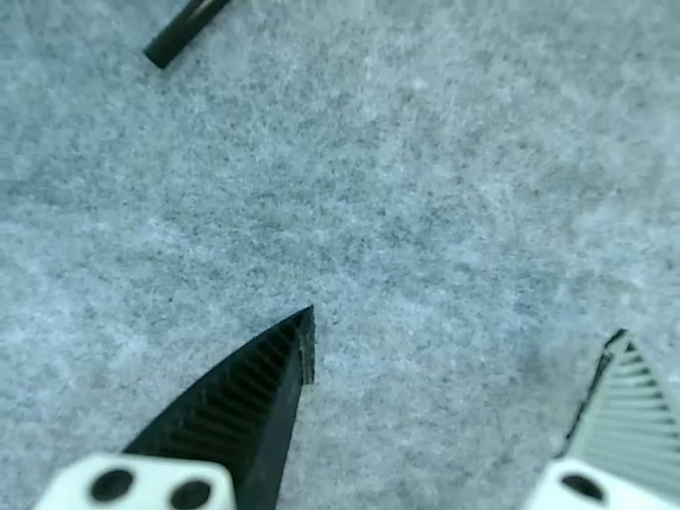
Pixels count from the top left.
### What is the depth value of pixel (595, 52)? I need it in cm. Return JSON.
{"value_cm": 10.3}

### the depth at pixel (378, 468)? I need it in cm. Return JSON.
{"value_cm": 13.0}

### please estimate depth for pixel (653, 196)
I need it in cm. Return JSON.
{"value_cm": 11.1}

### Based on this photo, what's the distance between pixel (330, 32) and pixel (285, 35)? I need it in cm. Return JSON.
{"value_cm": 1.0}

### Pixel (311, 334) is how far from the camera? I need it in cm. Return JSON.
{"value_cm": 11.4}

### From this vantage point, how far off is pixel (330, 32)? I need it in cm. Return JSON.
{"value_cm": 10.3}

### how far away is pixel (285, 35) from the camera in this shot
I need it in cm. Return JSON.
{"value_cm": 10.3}

